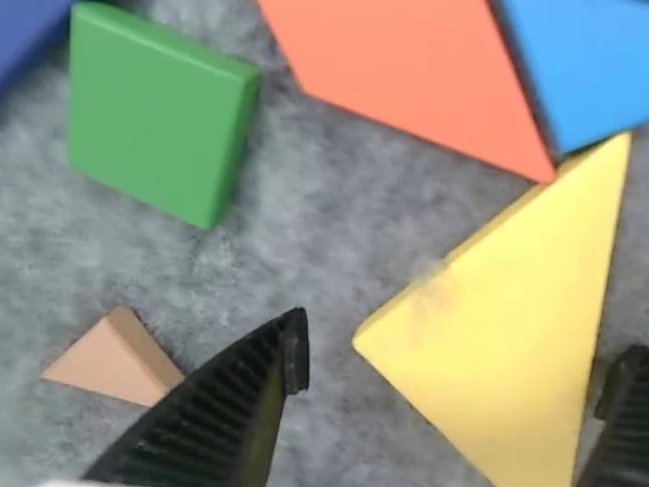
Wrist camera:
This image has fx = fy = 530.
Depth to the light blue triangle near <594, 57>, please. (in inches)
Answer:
3.3
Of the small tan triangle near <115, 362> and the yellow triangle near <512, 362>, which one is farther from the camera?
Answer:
small tan triangle
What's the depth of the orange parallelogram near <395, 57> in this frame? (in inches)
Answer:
3.7
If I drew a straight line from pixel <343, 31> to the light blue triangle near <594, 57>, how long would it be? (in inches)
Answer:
1.7
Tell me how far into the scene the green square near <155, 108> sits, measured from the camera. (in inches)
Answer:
4.2
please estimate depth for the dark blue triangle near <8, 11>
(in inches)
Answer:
4.3
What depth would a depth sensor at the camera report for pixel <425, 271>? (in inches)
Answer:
4.3
